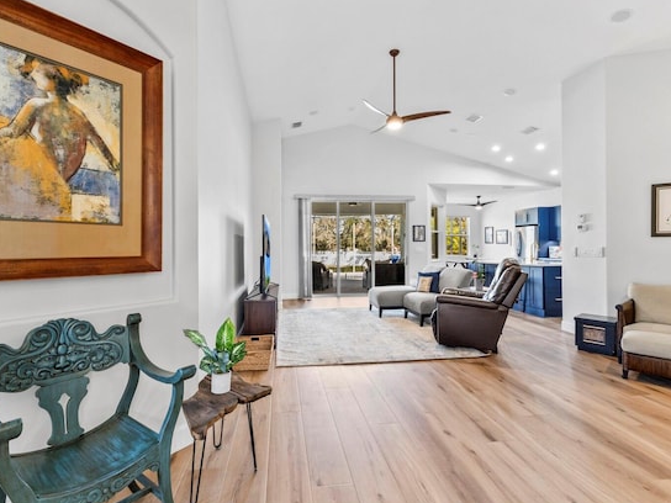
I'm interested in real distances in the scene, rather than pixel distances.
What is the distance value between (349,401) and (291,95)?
5.05 metres

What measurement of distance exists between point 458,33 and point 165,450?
488 centimetres

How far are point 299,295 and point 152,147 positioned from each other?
664cm

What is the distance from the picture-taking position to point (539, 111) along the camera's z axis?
6.09 m

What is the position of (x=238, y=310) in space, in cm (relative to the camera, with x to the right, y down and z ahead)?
(-124, 75, 448)

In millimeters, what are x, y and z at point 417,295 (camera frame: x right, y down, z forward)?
(1287, 691, 5631)

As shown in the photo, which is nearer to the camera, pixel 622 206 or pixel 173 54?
pixel 173 54

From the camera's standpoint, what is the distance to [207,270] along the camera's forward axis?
2672 mm

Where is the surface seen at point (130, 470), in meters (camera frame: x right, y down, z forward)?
(-0.74, 0.79, 1.27)

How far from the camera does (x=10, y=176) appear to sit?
4.52 feet

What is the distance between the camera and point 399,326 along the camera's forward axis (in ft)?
17.6

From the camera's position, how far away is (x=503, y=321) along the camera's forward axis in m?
4.02

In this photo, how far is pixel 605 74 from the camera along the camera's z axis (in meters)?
4.30

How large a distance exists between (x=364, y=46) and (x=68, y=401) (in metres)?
4.73

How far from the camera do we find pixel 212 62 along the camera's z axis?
2861 mm

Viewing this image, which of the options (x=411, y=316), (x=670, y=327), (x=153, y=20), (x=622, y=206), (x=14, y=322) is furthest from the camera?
(x=411, y=316)

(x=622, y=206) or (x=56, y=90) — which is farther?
(x=622, y=206)

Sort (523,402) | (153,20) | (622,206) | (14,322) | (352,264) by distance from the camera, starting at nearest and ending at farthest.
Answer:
(14,322)
(153,20)
(523,402)
(622,206)
(352,264)

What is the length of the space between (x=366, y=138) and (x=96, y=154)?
298 inches

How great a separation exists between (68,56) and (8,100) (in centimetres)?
36

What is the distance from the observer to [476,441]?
7.29ft

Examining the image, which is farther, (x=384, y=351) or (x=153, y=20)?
(x=384, y=351)

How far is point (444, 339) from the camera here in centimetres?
420
